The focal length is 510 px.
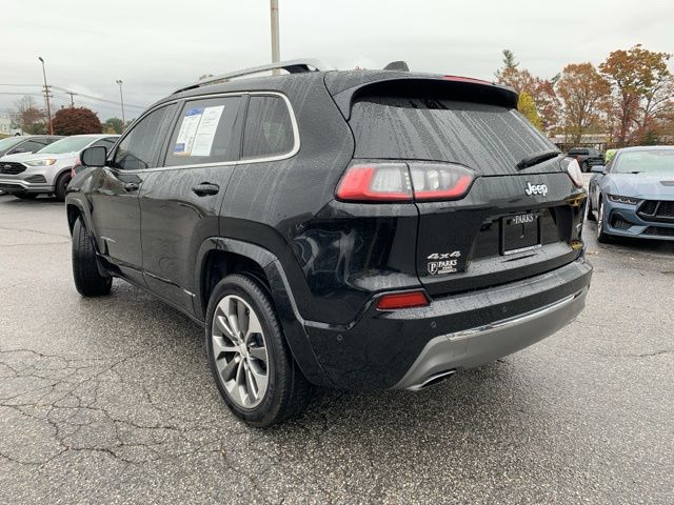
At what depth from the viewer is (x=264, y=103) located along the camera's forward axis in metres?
2.62

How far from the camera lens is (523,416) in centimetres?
277

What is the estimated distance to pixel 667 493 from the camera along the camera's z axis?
2.16 meters

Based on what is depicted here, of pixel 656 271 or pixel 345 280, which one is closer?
pixel 345 280

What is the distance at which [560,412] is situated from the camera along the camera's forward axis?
2799 mm

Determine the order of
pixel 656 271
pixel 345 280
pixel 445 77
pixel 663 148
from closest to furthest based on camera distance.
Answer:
1. pixel 345 280
2. pixel 445 77
3. pixel 656 271
4. pixel 663 148

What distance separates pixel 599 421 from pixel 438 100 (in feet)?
6.15

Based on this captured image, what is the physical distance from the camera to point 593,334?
3.98 metres

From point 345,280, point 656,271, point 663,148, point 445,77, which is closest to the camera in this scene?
point 345,280

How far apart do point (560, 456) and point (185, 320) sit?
116 inches

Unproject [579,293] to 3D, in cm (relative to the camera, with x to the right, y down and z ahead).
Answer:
(127, 21, 270)

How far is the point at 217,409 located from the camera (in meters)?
2.80

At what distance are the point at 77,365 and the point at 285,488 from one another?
6.24ft

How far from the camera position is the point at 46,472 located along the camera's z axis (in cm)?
226

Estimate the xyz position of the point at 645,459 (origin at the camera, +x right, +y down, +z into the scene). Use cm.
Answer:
(144, 96, 240)

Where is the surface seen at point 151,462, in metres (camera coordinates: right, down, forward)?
(-0.84, 0.95, 2.33)

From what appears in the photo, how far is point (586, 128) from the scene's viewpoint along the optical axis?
49.8m

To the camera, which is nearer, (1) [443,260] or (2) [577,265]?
(1) [443,260]

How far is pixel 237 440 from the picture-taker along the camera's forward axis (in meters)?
2.51

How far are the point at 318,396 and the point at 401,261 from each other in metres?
1.25

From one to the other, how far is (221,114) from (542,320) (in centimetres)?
203

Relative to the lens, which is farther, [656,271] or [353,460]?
[656,271]

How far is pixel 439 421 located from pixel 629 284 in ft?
12.5
